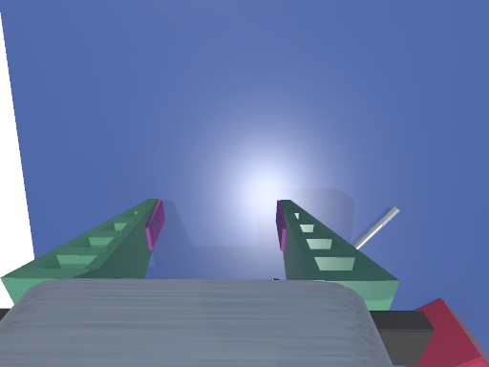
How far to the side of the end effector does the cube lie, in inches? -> Looks like 4.7 inches to the right.
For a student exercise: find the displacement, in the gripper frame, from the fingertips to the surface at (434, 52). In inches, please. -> 3.1 inches to the right, 2.5 inches up and 0.3 inches forward, relative to the hand.
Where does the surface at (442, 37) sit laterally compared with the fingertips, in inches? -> Roughly 3.2 inches to the right.
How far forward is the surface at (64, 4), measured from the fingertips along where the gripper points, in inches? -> 0.3 inches in the pointing direction.
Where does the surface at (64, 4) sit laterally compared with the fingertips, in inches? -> For the surface at (64, 4): 2.0 inches to the left.
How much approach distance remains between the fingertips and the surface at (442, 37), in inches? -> Something like 0.3 inches.
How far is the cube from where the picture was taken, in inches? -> Estimated at 6.0 inches.
